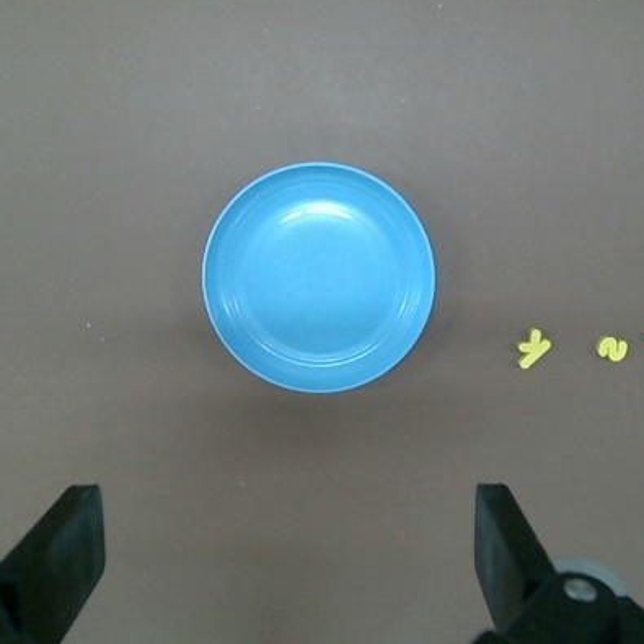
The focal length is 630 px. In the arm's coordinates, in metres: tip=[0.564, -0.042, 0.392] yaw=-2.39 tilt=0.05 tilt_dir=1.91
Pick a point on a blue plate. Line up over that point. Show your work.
Blue plate: at (317, 261)
Going straight down, the gripper lands at: (329, 269)
Error right in the picture ≈ -0.009 m
Error up in the picture ≈ 0.007 m
Picture right, in the arm's axes = (cos(yaw), sin(yaw)) = (cos(-2.39), sin(-2.39)) = (-0.731, -0.683)
Picture up, in the arm's axes = (-sin(yaw), cos(yaw)) = (0.683, -0.731)
Move = error right · picture right + error up · picture up = -0.009 · (-0.731, -0.683) + 0.007 · (0.683, -0.731) = (0.011, 0.001) m
Target = tip + move = (0.564, -0.042) + (0.011, 0.001) = (0.575, -0.041) m
Length of the move = √(0.011² + 0.001²) = 0.011 m
Lined up before moving (within 0.02 m)? 0.011 < 0.02, so yes
